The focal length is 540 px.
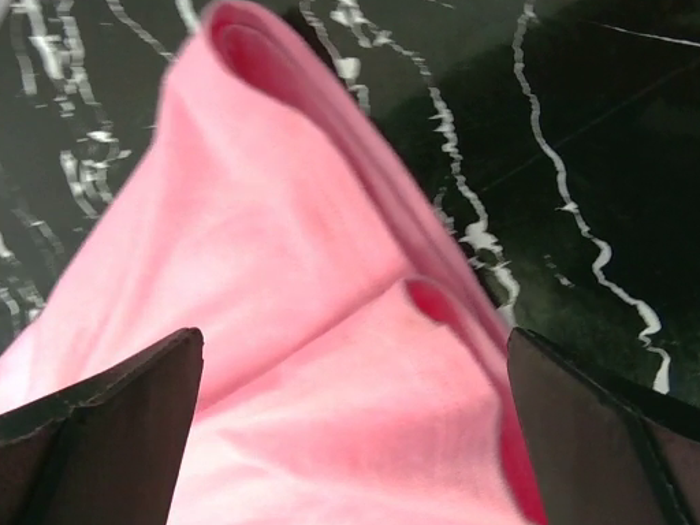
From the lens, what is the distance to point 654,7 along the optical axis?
5.02 inches

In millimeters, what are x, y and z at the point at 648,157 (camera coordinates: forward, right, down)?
(138, 78, -27)

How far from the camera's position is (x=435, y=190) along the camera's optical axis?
17.1 cm

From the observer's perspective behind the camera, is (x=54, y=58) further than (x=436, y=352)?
Yes

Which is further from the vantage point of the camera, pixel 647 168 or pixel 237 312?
pixel 237 312

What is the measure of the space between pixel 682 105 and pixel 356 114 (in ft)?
0.303

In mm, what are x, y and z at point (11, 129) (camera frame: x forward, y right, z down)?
(285, -180, -71)

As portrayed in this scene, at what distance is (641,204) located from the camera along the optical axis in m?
0.142

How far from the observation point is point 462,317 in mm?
173

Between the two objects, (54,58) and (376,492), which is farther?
(54,58)

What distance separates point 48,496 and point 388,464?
5.43 inches

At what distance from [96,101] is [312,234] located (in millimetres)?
132

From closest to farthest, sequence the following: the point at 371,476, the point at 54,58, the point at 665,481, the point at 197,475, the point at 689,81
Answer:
the point at 665,481 → the point at 689,81 → the point at 371,476 → the point at 54,58 → the point at 197,475

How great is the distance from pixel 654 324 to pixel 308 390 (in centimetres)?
11.9

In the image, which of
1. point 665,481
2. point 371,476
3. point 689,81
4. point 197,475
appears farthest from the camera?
point 197,475

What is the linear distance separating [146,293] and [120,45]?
0.345 ft

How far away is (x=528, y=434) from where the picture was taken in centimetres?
13.3

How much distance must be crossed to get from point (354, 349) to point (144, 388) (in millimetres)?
89

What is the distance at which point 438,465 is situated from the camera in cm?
18.8

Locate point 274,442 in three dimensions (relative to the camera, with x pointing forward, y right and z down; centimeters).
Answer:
(22.2, -3.2, 7.5)

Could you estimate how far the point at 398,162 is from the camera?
0.570ft

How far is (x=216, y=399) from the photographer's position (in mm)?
238

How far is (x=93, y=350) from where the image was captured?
28.1 cm
